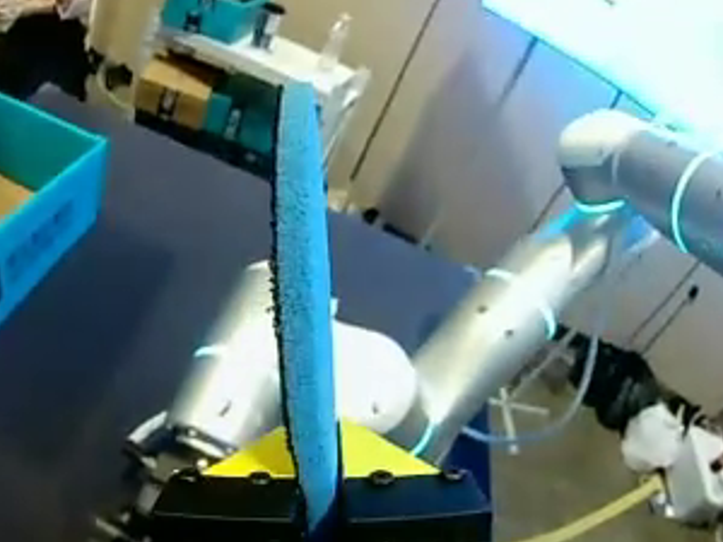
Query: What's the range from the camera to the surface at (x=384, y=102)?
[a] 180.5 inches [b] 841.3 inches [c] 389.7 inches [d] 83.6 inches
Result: d
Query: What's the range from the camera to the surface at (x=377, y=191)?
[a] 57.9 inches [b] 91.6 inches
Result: b
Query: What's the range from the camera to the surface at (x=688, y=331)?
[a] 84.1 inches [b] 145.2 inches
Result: a
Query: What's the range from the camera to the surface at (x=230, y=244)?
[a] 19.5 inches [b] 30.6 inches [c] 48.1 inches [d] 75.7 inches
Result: b
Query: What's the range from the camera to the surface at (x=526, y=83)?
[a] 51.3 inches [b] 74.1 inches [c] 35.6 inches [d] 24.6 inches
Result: b
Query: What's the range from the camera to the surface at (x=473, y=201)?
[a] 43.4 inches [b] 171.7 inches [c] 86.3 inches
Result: c
